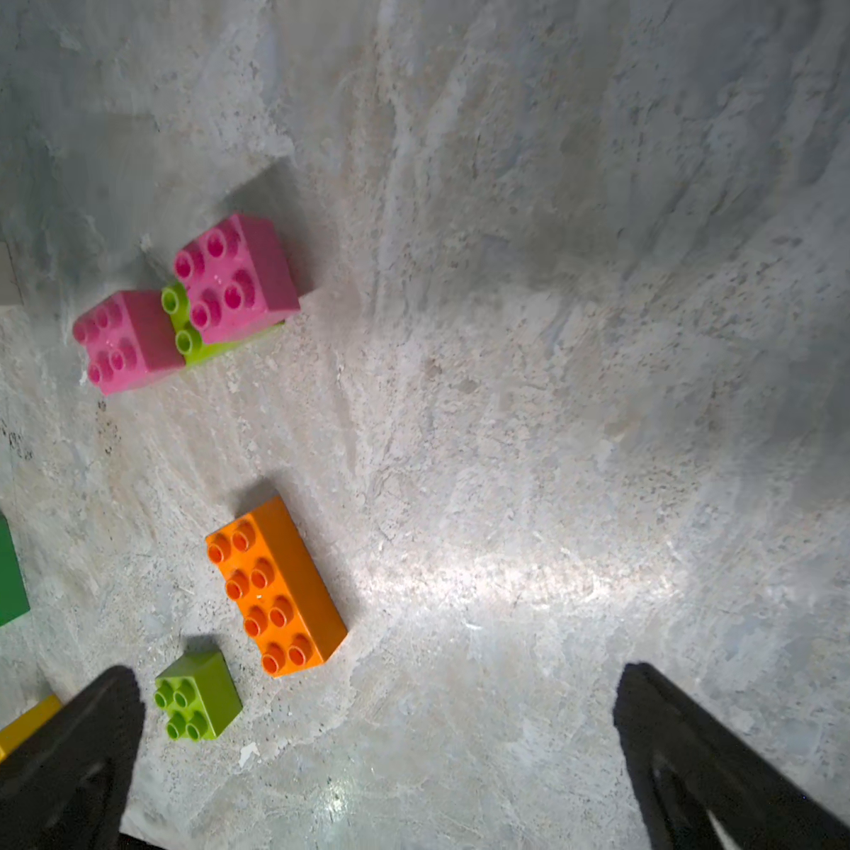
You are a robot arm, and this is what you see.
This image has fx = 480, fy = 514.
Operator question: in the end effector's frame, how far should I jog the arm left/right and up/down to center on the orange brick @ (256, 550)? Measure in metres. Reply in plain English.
The in-plane displacement from the gripper axis to the orange brick @ (256, 550) amounts to 0.048 m to the left and 0.044 m down.
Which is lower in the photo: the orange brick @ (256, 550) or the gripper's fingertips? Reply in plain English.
In the photo, the gripper's fingertips appear lower than the orange brick @ (256, 550).
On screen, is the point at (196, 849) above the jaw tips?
No.
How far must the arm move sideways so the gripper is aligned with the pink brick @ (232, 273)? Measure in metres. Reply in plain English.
The lateral shift required before the jaws line up with the pink brick @ (232, 273) is 0.047 m to the left.
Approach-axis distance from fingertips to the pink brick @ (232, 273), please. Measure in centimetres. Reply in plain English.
The fingertips would come level with the pink brick @ (232, 273) after a forward move of 10.1 cm.
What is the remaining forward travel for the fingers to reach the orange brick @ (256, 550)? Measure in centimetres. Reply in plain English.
The forward offset of the orange brick @ (256, 550) from the gripper's fingertips along the gripper's axis is 9.0 cm.
